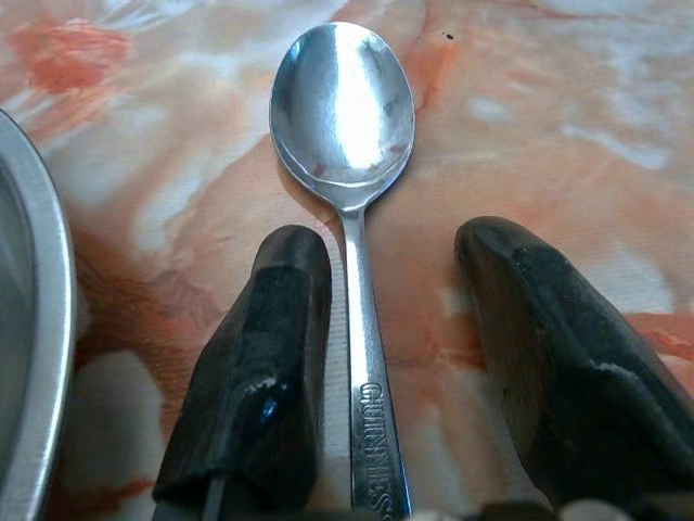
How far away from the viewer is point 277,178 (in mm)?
122

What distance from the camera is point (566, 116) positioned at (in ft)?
0.450

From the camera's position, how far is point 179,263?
0.353 feet

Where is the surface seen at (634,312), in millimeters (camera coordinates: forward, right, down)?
(99, 68, 14)

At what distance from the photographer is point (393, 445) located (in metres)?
0.077

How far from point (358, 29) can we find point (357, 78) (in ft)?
0.053

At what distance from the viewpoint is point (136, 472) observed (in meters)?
0.080

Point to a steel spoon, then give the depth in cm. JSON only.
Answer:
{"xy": [344, 110], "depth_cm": 12.3}

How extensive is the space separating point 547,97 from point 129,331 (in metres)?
0.143

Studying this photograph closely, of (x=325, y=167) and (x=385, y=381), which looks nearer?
(x=385, y=381)

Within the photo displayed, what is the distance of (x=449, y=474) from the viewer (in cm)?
8.5

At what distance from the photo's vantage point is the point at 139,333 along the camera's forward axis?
0.098m

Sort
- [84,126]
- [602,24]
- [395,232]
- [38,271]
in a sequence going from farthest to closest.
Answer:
[602,24] > [84,126] > [395,232] > [38,271]

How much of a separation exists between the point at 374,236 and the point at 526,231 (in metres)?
0.040

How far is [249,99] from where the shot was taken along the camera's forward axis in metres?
0.143

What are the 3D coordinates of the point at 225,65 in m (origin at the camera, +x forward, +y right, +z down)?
(0.156, -0.043, -0.068)

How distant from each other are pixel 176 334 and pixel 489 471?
72mm
